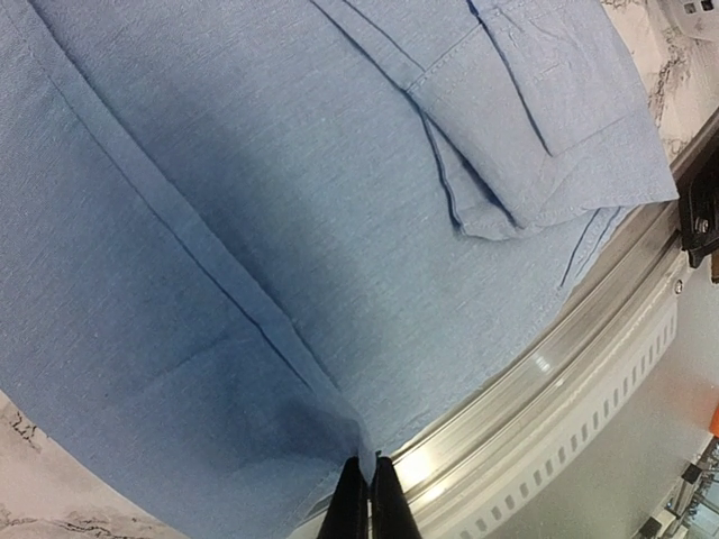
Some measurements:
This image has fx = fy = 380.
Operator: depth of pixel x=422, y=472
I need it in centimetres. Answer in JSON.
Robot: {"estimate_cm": 14.5}
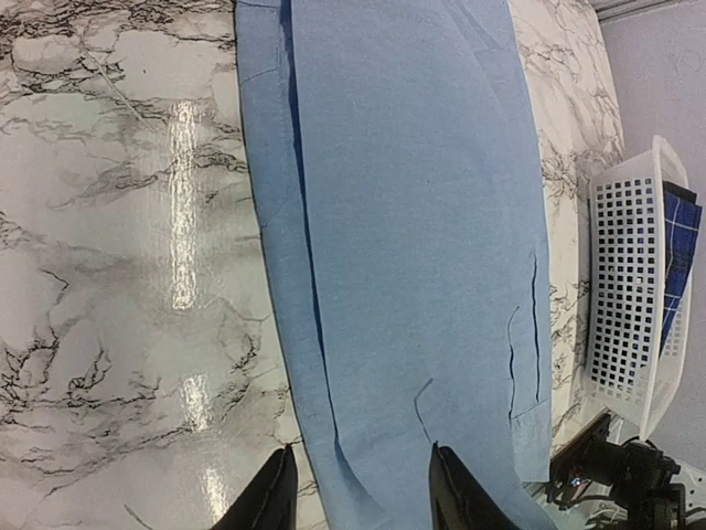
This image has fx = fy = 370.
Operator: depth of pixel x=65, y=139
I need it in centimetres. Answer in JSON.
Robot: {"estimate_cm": 13.0}
